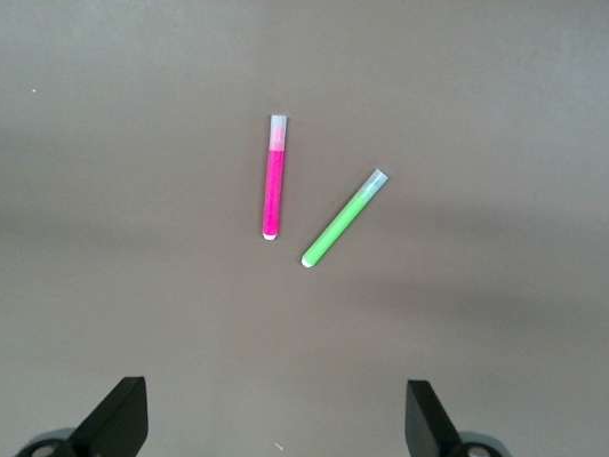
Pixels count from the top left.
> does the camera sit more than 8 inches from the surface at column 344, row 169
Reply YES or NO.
YES
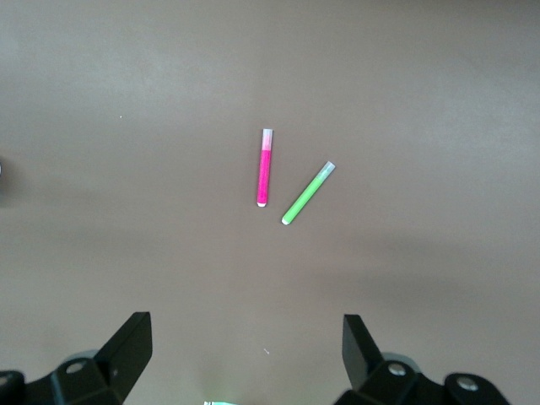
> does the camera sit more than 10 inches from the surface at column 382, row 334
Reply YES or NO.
YES
